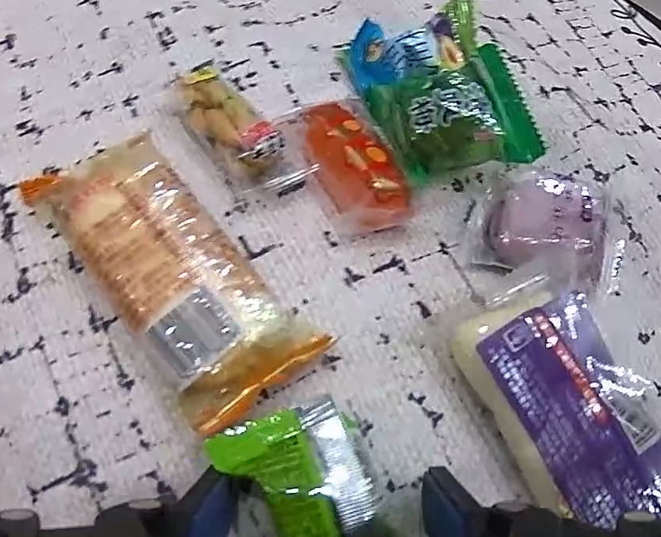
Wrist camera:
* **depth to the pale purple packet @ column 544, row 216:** 201 mm
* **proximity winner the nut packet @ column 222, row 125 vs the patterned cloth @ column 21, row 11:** the nut packet
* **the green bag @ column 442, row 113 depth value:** 199 mm
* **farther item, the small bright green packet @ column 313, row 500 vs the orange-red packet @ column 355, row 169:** the orange-red packet
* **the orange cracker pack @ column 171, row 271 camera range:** 165 mm
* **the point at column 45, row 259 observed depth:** 182 mm
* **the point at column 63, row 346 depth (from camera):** 169 mm
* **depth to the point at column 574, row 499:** 149 mm
